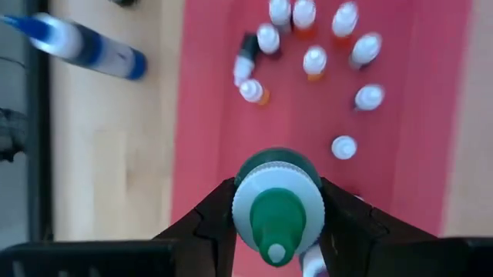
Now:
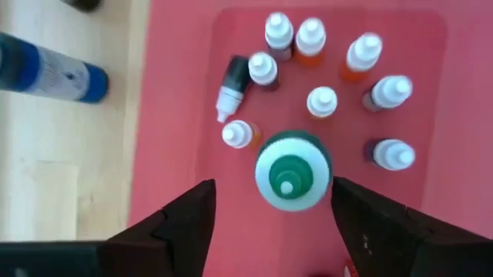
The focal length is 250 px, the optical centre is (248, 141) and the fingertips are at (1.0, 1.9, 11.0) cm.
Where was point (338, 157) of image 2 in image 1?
[330, 108]
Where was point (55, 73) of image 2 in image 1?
[112, 53]
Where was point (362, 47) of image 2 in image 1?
[341, 14]
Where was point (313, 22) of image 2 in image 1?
[303, 1]
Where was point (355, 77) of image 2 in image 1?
[340, 42]
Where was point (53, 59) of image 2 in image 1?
[110, 43]
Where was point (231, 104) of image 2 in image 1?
[245, 71]
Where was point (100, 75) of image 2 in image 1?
[141, 58]
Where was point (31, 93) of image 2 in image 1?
[95, 69]
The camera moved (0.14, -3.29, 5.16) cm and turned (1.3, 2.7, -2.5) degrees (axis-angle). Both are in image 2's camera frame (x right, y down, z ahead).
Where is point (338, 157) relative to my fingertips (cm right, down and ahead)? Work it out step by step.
In image 1: (330, 108)
Lens distortion: small
Corrected for the turn = (330, 108) rotated by (-1.3, -2.7, 2.5) degrees = (318, 117)
Parallax in y = 117 - 157 = -40 px
Pixels from centre = 117 - 141 = -24 px
Depth = (focal length * move down - pixels from centre * move ahead) / parallax = (250 * (-3.29) - (-24) * 5.16) / (-40) = (-822.5 - (-123.84)) / (-40) = -698.66 / (-40) = 17.5 cm
Right of the camera = (x - centre x) * depth / focal length = (338 - 248) * 17.5 / 250 = 6.3 cm
Down from the camera = (y - centre y) * depth / focal length = (157 - 141) * 17.5 / 250 = 1.1 cm
From the fingertips = (right, down, depth) - fingertips = (6.3, 1.1, 17.5) - (1.0, 1.9, 11.0) = (5.3, -0.8, 6.5) cm
Is that point where the fingertips would close? no
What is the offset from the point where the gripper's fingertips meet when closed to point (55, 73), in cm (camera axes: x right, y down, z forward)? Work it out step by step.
In image 1: (112, 53)
Lens distortion: small
Corrected for the turn = (112, 53) rotated by (-1.3, -2.7, 2.5) degrees = (101, 51)
Parallax in x = 101 - 55 = 46 px
Pixels from centre = 101 - 248 = -147 px
Depth = (focal length * move right - pixels from centre * move ahead) / parallax = (250 * 0.14 - (-147) * 5.16) / 46 = (35 - (-758.52)) / 46 = 793.52 / 46 = 17.3 cm
Right of the camera ~ -13.6 cm
Down from the camera ~ -4.8 cm
From the fingertips = (right, down, depth) - fingertips = (-13.6, -4.8, 17.3) - (1.0, 1.9, 11.0) = (-14.6, -6.7, 6.3) cm
Is that point where the fingertips would close? no
